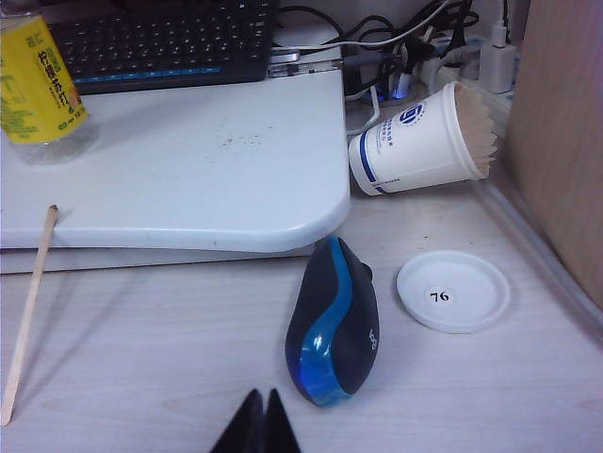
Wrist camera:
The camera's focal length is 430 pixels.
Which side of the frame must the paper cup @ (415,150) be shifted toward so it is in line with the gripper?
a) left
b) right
a)
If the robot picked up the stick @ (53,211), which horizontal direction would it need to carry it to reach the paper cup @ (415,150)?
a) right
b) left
a)
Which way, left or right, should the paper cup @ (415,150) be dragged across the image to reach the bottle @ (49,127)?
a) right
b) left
b)
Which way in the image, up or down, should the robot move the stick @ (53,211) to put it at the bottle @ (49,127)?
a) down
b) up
b)
